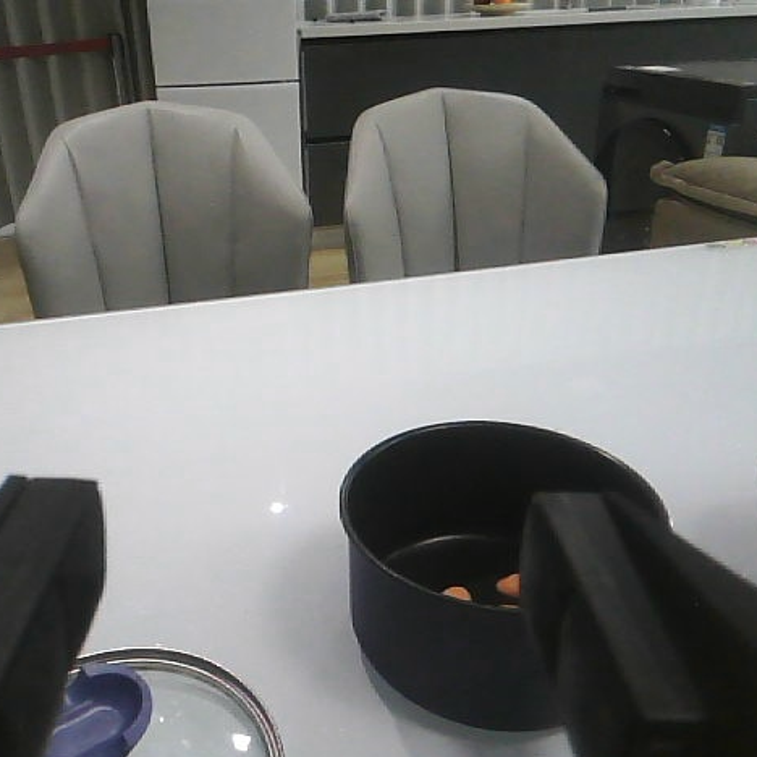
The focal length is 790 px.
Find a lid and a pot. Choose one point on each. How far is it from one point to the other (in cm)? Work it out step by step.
Lid: pixel (169, 731), depth ≈ 40.4 cm
Pot: pixel (434, 502), depth ≈ 51.4 cm
Difference in the image plane ≈ 17.8 cm
Depth difference = 51.4 − 40.4 = 11.0 cm
Total distance = √(difference in the image plane² + depth difference²) = √(17.8² + 11.0²) = 20.9 cm
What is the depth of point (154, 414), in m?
0.707
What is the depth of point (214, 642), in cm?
45.8
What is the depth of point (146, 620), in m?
0.476
